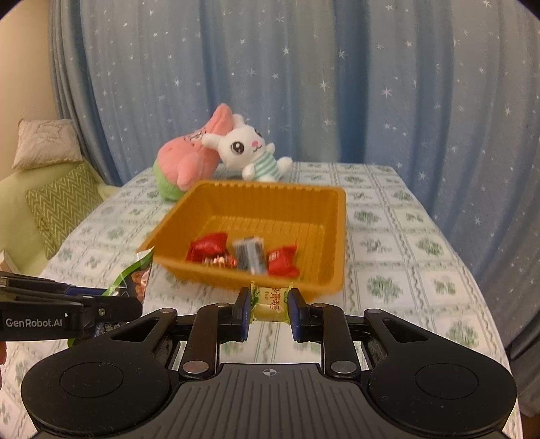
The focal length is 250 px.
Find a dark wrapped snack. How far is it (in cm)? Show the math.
Location: (250, 255)
Opposite edges: (236, 259), (265, 254)
Size in pixels = sqrt((265 - 236)**2 + (259 - 254)**2) = 29 px
Real size ~ 4.3 cm
Distance from the camera = focal length * real size / size in pixels = 250 * 4.3 / 29 = 37.1 cm
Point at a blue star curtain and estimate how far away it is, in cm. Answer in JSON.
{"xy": [304, 84], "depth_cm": 59.6}
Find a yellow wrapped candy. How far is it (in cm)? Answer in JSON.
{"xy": [268, 301], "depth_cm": 13.2}
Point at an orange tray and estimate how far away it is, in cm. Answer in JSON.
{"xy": [338, 216], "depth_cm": 34.2}
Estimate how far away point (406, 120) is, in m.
0.582
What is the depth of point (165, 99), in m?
0.811
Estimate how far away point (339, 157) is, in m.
0.675
